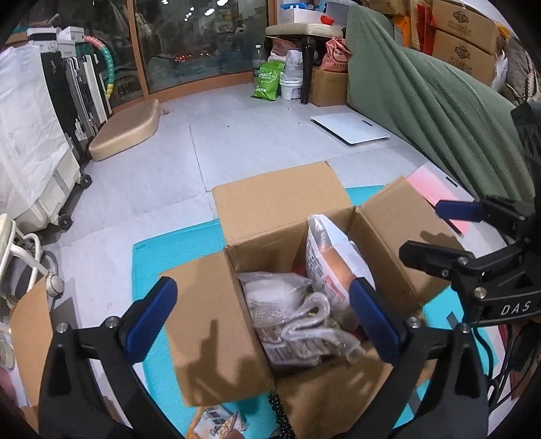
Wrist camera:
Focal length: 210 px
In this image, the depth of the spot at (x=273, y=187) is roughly 25.8 cm.
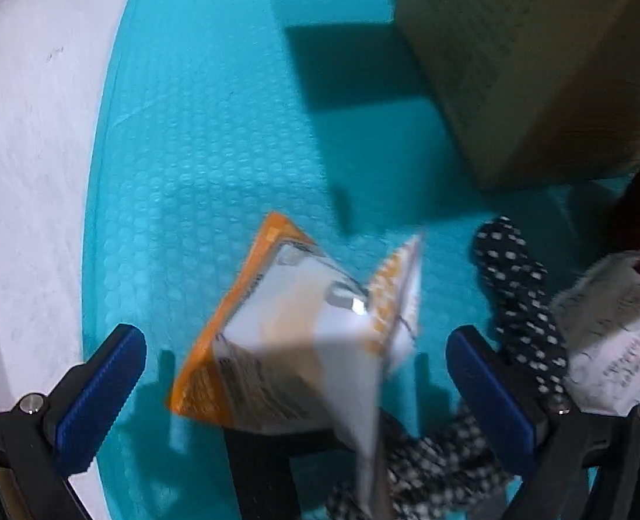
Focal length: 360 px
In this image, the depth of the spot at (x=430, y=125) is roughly 18.7 cm.
